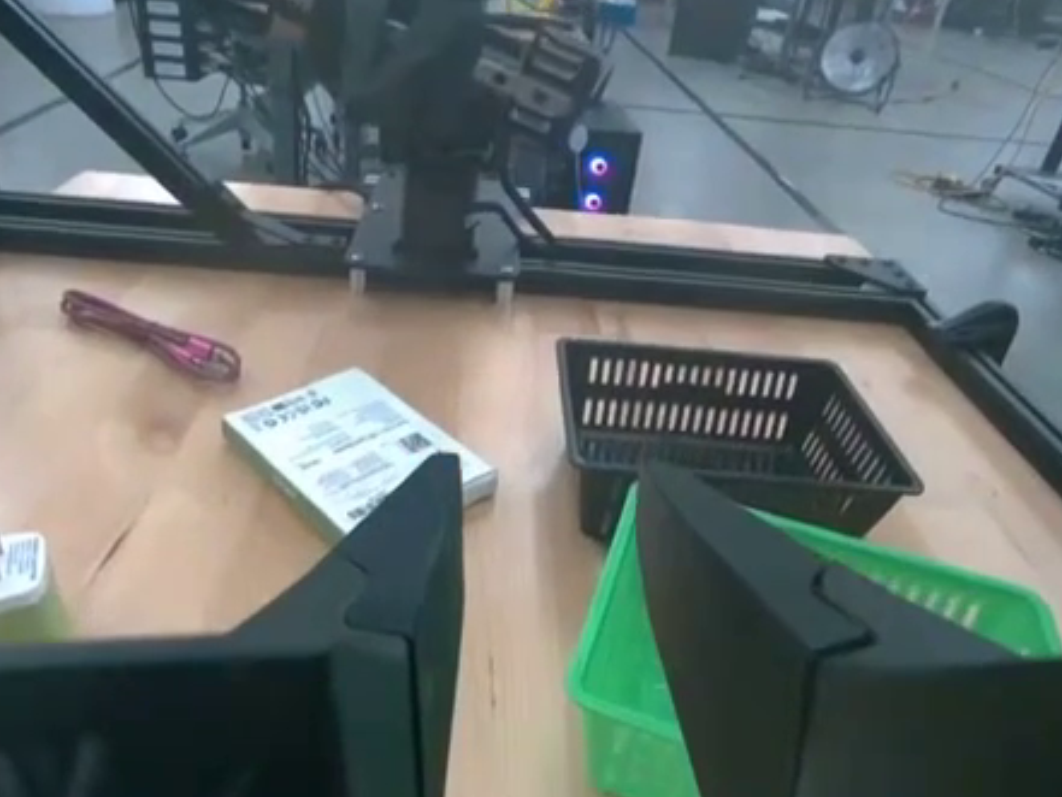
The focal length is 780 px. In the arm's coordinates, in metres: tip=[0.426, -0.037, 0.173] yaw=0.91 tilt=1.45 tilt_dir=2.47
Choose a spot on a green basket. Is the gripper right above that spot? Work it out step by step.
Green basket: at (622, 747)
Spot straight below the gripper: below the image
Gap right in the image ≈ 0.041 m
Gap up in the image ≈ 0.071 m
Image right, in the arm's axes = (cos(yaw), sin(yaw)) = (cos(0.91), sin(0.91)) = (0.614, 0.790)
Image up, in the arm's axes = (-sin(yaw), cos(yaw)) = (-0.790, 0.614)
Move = gap right × image right + gap up × image up = 0.041 × (0.614, 0.790) + 0.071 × (-0.790, 0.614) = (-0.031, 0.076) m
Goal = tip + move = (0.426, -0.037) + (-0.031, 0.076) = (0.395, 0.039) m
Distance to move = √((-0.031)² + 0.076²) = 0.082 m
Lined up (within 0.02 m)? 0.082 ≥ 0.02, so no
